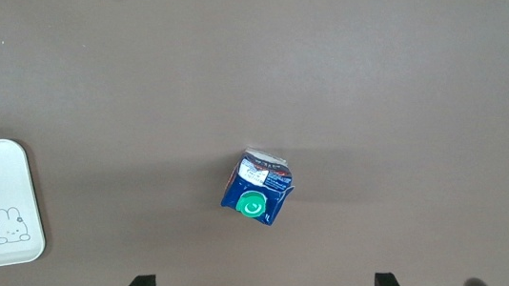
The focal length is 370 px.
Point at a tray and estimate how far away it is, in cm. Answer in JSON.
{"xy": [10, 202], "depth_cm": 64.1}
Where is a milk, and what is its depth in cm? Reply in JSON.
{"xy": [256, 190], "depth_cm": 44.2}
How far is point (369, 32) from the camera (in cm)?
61.8
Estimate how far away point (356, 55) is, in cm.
62.3
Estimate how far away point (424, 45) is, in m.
0.62
